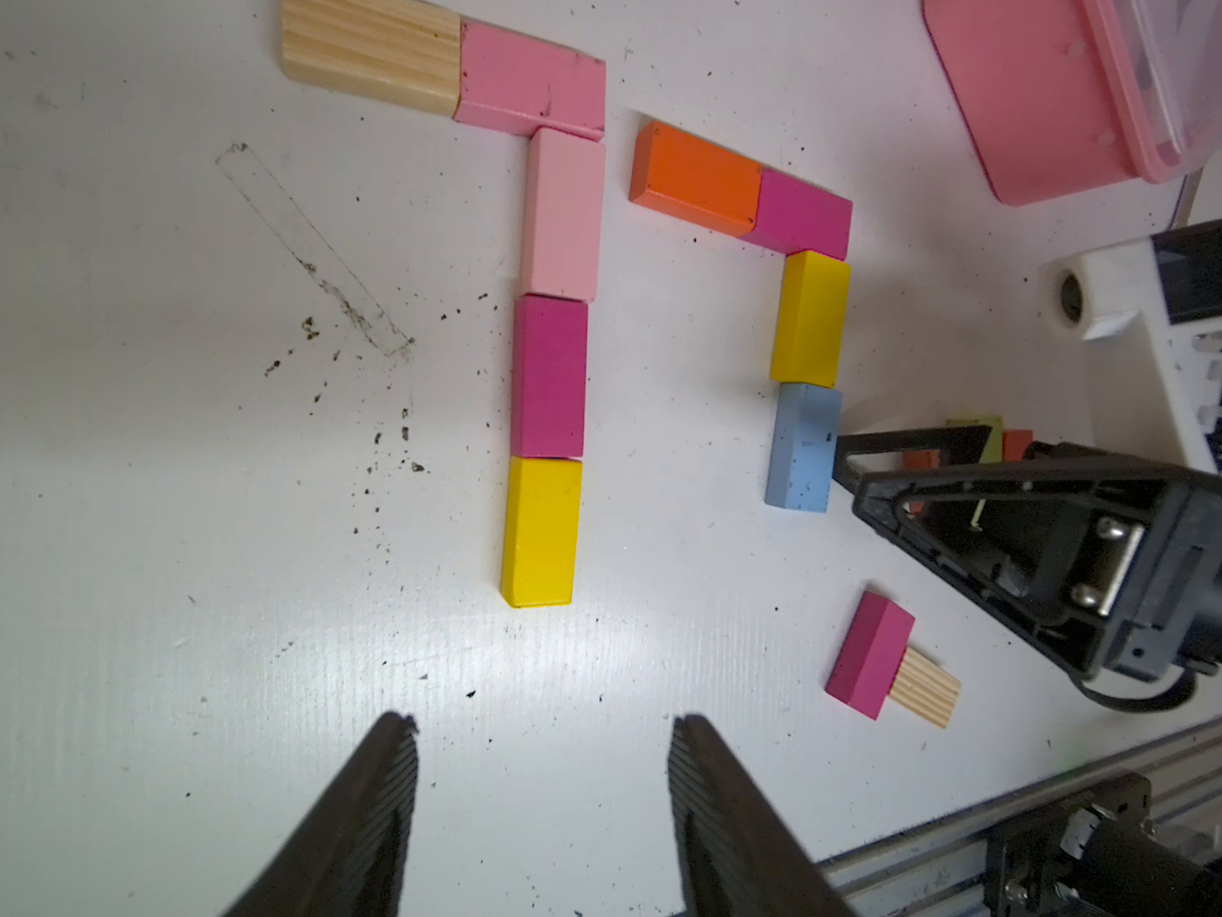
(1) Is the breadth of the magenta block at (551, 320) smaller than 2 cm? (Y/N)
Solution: N
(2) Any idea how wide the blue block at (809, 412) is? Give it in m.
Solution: 0.033
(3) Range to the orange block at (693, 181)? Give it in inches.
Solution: 9.2
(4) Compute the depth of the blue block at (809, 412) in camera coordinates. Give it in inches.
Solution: 10.4
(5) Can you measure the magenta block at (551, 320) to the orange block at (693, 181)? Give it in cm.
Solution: 9.0
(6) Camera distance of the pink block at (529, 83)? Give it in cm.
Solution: 20.5
